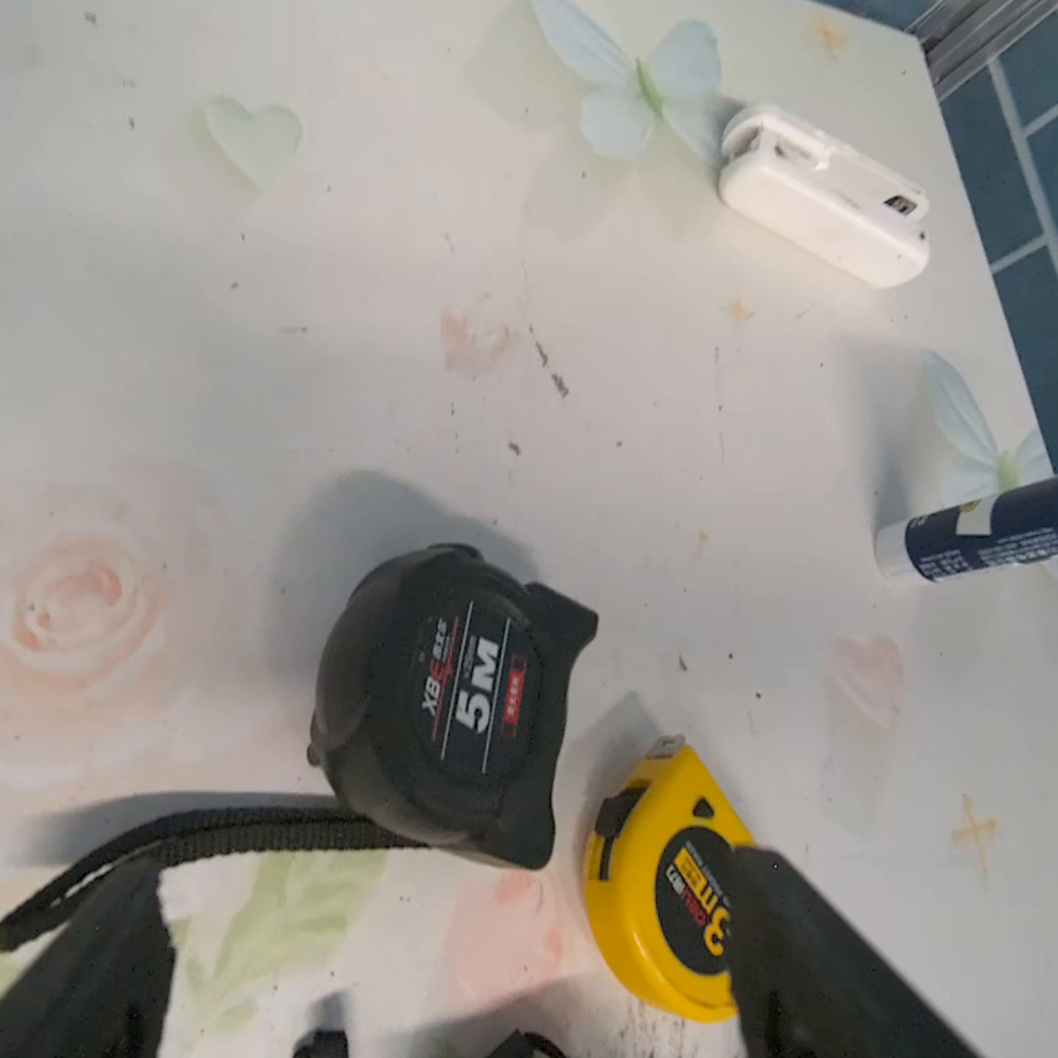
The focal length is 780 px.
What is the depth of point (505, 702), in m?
0.202
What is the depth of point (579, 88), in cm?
34.1
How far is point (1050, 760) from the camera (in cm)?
32.6
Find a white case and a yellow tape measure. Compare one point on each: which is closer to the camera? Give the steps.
White case: pixel (798, 177), depth ~ 33.5 cm
Yellow tape measure: pixel (667, 826), depth ~ 22.3 cm
Comparison: 22.3 < 33.5
Closer to the camera: yellow tape measure
